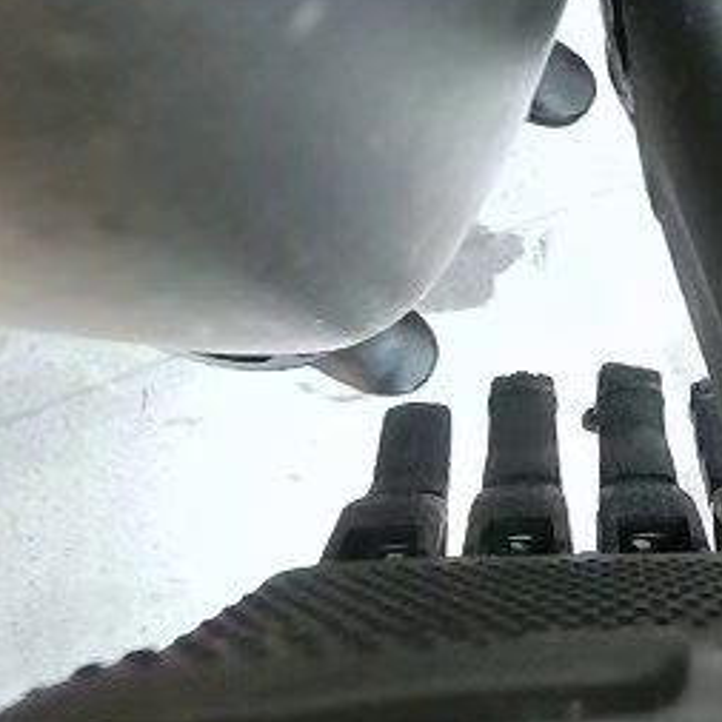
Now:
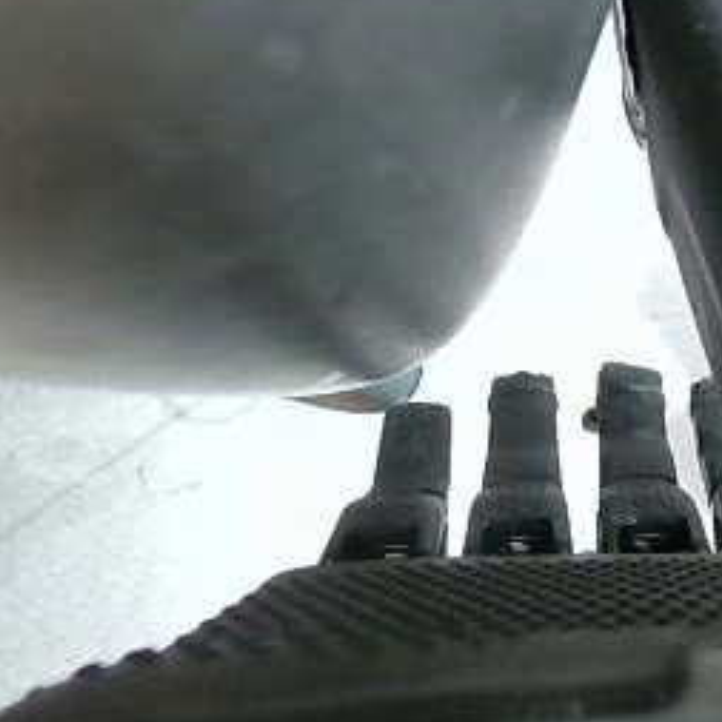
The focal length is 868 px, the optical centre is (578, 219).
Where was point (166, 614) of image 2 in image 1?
[135, 541]
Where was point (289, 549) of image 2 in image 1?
[263, 508]
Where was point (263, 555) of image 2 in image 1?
[238, 507]
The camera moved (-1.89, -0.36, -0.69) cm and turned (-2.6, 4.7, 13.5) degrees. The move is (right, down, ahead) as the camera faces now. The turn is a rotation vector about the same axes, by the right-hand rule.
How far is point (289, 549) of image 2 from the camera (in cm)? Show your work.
In image 1: (263, 508)
Lens distortion: small
With the camera's turn undone = (263, 508) rotated by (2.6, -4.7, -13.5) degrees = (260, 548)
Parallax in x = 260 - 289 = -29 px
Pixels from centre = 260 - 578 = -318 px
Depth = (focal length × move right - pixels from centre × move ahead) / parallax = (868 × (-1.89) - (-318) × (-0.69)) / (-29) = (-1640.52 - 219.42) / (-29) = -1859.94 / (-29) = 64.1 cm
